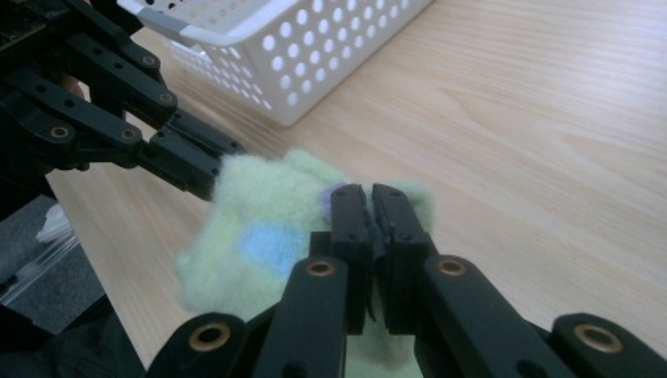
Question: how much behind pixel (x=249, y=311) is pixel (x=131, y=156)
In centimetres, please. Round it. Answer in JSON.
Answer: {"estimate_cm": 4}

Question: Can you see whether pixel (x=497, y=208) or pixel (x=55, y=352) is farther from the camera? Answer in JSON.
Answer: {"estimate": "pixel (x=55, y=352)"}

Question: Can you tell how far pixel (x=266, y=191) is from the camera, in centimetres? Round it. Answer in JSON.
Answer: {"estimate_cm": 11}

